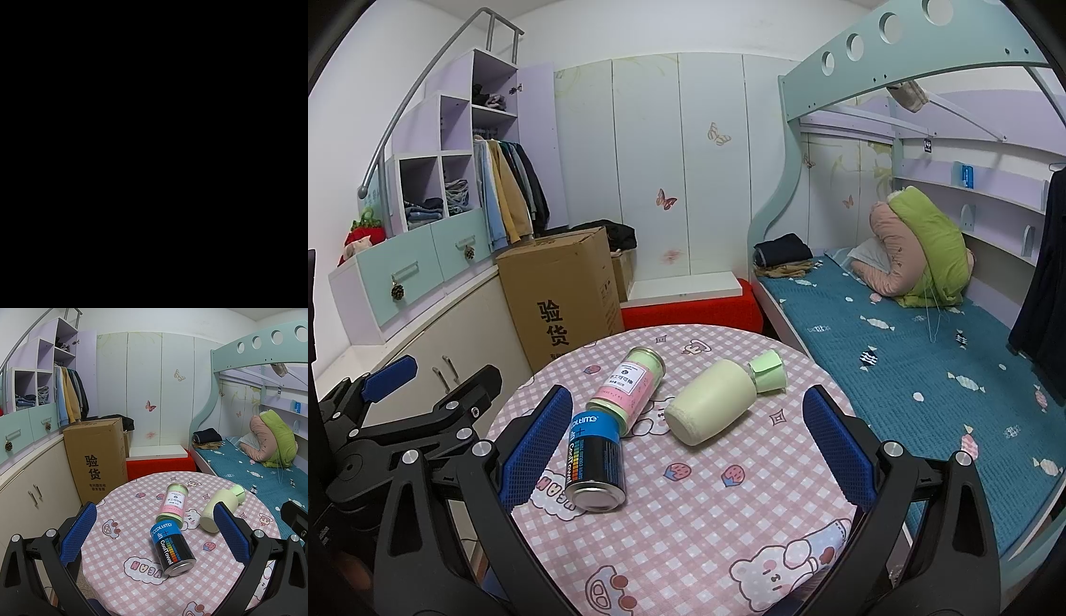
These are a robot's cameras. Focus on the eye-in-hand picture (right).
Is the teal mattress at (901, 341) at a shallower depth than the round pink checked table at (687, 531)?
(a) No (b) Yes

a

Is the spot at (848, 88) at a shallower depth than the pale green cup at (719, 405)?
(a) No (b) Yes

a

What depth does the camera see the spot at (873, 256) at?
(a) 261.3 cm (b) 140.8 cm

b

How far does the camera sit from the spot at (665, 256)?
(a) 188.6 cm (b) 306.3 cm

a

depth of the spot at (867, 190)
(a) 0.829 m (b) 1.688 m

b

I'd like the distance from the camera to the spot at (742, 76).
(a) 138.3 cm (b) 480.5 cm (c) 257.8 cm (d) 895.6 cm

a

